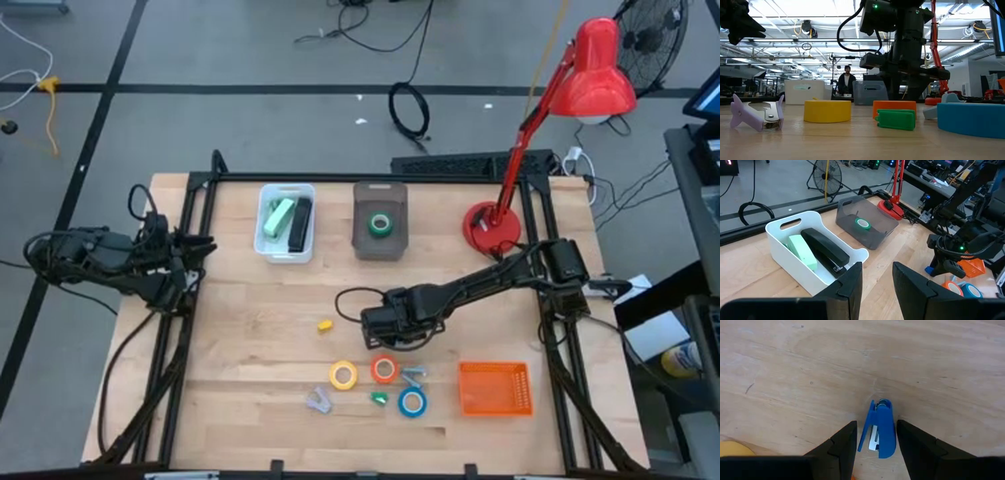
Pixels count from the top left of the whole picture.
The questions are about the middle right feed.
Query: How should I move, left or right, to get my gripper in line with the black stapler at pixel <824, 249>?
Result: left
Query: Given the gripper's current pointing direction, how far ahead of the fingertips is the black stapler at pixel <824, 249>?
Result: 0.21 m
